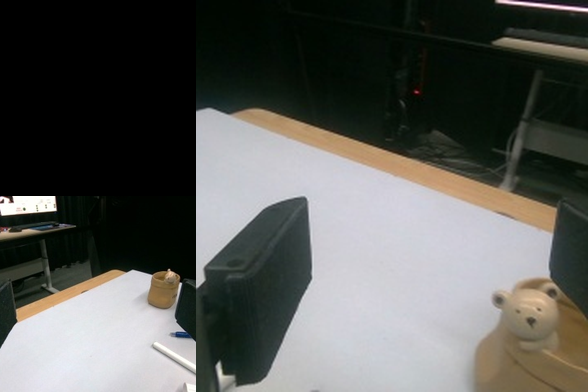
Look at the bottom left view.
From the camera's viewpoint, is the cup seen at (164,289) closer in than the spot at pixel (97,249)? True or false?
true
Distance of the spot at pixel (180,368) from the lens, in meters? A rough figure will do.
0.32 m from the camera.
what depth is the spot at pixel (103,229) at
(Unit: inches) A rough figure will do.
The camera is 61 in from the spot at pixel (103,229).
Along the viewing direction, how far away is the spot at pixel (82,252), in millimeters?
It's 2950 mm away.
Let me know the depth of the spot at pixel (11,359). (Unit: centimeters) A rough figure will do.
Estimated at 33 cm.
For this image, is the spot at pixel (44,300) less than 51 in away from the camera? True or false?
true
